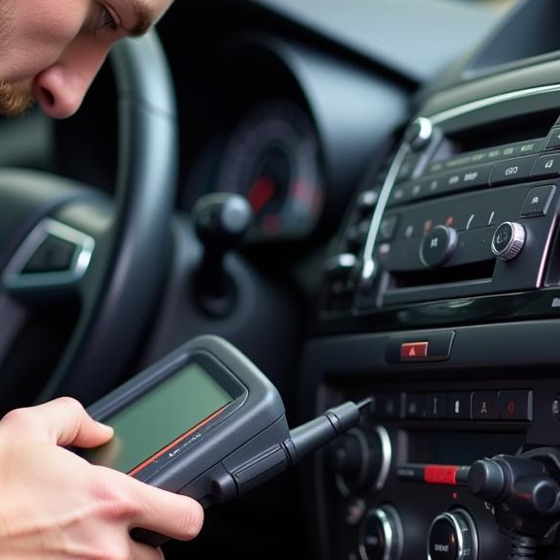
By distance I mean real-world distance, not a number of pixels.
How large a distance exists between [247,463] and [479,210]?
240mm

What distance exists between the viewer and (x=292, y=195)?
1351 mm

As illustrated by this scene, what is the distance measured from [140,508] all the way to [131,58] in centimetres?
54

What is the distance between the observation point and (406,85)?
125 centimetres

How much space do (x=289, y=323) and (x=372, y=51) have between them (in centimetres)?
28

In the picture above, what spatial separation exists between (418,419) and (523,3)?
1.26ft

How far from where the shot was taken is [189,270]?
1185 mm

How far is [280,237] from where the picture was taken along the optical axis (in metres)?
1.29

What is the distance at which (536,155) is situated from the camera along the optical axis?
2.74 feet

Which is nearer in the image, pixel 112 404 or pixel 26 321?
pixel 112 404

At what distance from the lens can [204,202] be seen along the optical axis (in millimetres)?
1112

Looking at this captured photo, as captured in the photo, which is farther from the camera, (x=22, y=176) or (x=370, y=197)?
(x=22, y=176)

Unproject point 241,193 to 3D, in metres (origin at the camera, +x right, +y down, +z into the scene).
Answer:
(-0.04, -0.10, 1.46)

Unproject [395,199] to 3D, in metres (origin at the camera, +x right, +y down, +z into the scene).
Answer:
(0.09, -0.06, 0.99)

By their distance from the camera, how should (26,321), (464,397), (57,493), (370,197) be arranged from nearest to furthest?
1. (57,493)
2. (464,397)
3. (370,197)
4. (26,321)

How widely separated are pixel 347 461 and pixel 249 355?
0.88 feet

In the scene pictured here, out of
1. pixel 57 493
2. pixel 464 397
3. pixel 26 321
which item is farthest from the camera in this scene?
pixel 26 321

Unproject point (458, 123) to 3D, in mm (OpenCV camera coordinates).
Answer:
(136, -120, 964)

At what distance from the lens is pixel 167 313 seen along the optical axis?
117 centimetres

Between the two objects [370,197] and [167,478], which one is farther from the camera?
[370,197]

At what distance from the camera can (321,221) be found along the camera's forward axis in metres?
1.26

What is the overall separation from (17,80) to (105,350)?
0.82ft

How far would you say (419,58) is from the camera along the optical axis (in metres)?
1.26
